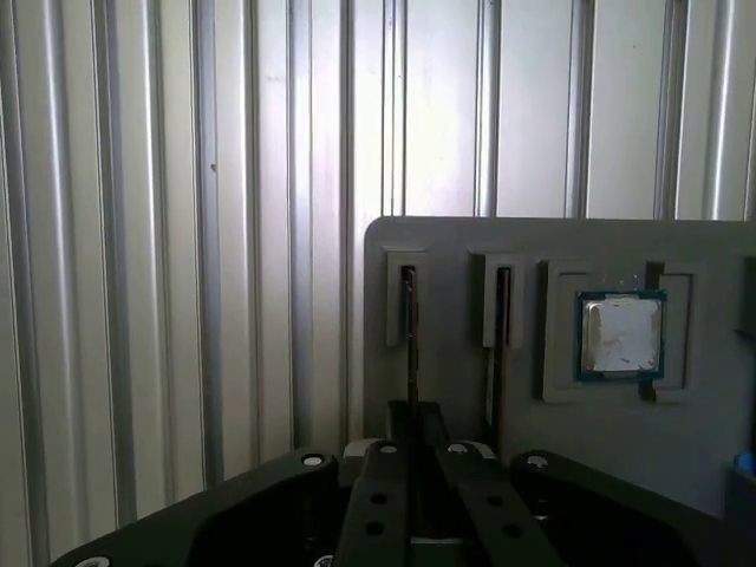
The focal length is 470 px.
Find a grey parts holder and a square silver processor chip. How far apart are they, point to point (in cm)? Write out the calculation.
Grey parts holder: pixel (665, 434), depth: about 20.0 cm
Square silver processor chip: pixel (620, 324), depth: about 18.3 cm
Gap in the image plane: about 5.7 cm
Depth gap = 20.0 - 18.3 = 1.7 cm
Total distance = sqrt(gap in the image plane^2 + depth gap^2) = sqrt(5.7^2 + 1.7^2) = 5.9 cm
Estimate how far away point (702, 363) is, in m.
0.197
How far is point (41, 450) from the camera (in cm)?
20.5
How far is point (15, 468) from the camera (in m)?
0.206
